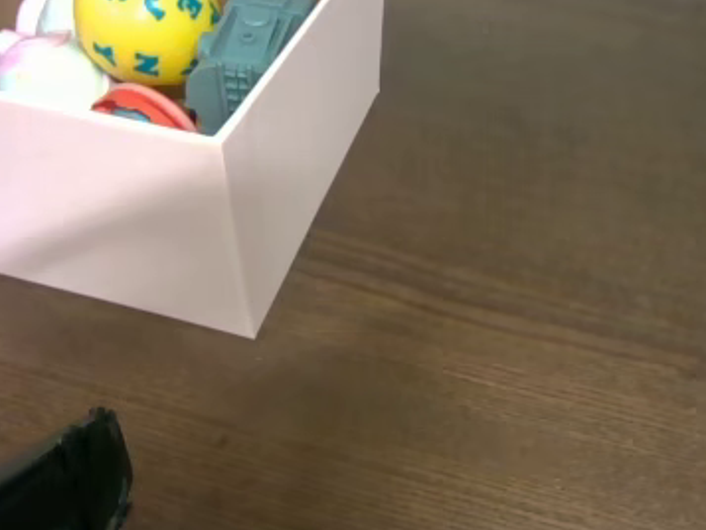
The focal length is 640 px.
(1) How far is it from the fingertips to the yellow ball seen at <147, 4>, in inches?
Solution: ~10.3 inches
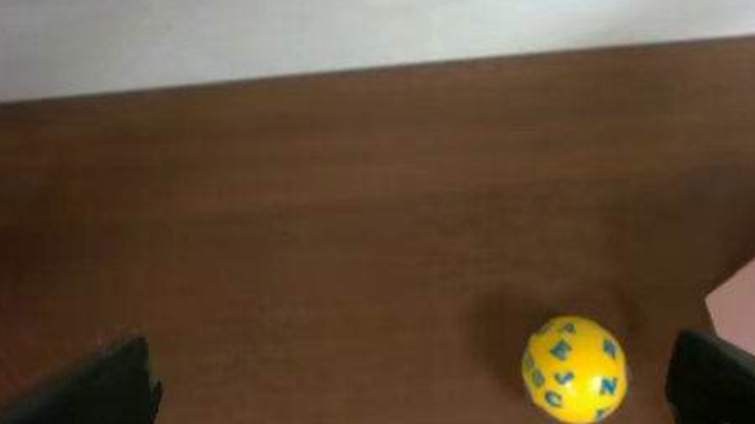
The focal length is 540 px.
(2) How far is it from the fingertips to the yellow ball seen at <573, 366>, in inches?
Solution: ~10.6 inches
